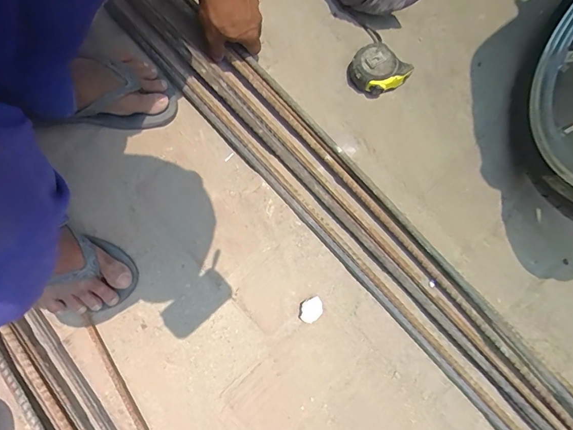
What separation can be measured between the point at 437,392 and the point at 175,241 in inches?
17.30

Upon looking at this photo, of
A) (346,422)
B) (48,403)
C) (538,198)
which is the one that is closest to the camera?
(48,403)

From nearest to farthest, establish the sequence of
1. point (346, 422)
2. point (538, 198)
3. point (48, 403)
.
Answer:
1. point (48, 403)
2. point (346, 422)
3. point (538, 198)

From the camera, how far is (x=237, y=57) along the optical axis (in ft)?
1.962

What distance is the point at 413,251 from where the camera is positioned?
1.934ft

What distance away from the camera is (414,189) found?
0.620 m

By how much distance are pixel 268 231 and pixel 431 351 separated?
0.965ft

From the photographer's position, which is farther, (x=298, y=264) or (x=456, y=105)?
(x=456, y=105)

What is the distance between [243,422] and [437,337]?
305 mm

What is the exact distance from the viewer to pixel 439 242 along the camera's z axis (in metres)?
0.613

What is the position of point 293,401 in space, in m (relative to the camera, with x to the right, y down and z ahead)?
(0.009, 0.264, 0.556)

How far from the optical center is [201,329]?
1.867 ft

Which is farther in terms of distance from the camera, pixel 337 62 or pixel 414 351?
pixel 337 62

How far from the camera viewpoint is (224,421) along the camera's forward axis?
0.542 m

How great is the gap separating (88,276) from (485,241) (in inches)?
23.10

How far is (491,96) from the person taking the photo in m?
0.662

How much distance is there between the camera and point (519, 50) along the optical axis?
66.7cm

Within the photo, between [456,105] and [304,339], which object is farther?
[456,105]

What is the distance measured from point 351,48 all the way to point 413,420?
22.79 inches

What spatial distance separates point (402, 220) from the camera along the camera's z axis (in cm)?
58.9

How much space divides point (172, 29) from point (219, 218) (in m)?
0.307

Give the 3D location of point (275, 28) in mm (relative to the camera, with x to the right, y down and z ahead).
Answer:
(-19, -304, 635)

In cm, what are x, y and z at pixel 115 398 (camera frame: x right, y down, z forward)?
(-24.1, 25.8, 53.6)
